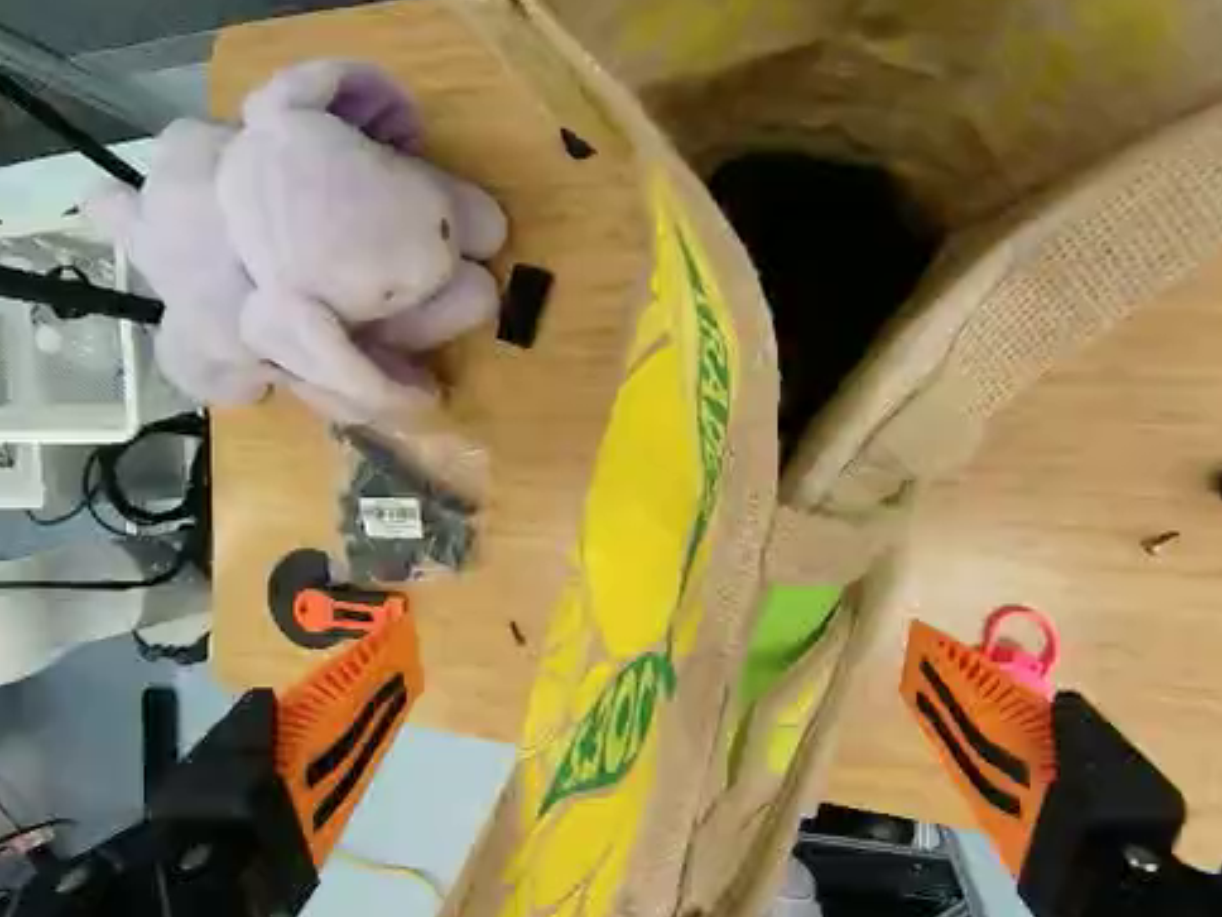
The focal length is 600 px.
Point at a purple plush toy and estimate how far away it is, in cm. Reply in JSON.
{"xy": [301, 251], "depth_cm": 34.2}
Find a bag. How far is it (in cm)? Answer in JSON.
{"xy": [1099, 69], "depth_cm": 17.7}
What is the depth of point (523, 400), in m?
0.485
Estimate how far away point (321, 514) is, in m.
0.539
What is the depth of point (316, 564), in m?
0.541
